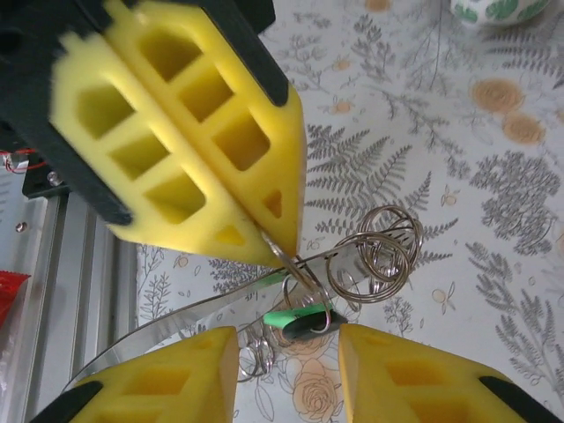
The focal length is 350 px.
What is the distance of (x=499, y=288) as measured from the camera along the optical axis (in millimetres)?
215

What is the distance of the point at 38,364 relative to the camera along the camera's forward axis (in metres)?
0.238

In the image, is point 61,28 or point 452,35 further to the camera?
point 452,35

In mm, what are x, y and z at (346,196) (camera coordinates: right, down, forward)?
(48, -12, 266)

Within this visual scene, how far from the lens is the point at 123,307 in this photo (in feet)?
0.828

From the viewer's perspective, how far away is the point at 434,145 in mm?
276

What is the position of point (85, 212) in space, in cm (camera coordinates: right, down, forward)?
(-17.4, 0.1, 29.8)

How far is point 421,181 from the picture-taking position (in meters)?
0.262

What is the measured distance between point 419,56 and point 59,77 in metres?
0.337

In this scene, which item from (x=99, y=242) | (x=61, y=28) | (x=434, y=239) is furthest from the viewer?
(x=99, y=242)

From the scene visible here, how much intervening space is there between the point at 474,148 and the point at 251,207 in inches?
9.95

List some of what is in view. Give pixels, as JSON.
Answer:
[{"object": "keyring", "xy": [332, 275]}, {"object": "green-headed key", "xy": [293, 316]}]

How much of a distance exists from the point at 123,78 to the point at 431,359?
0.085 metres

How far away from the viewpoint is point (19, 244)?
0.952ft

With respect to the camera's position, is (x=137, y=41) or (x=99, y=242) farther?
(x=99, y=242)

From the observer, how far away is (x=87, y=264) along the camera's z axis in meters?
0.273

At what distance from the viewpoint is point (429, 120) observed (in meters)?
0.289

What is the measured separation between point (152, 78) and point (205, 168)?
0.021m
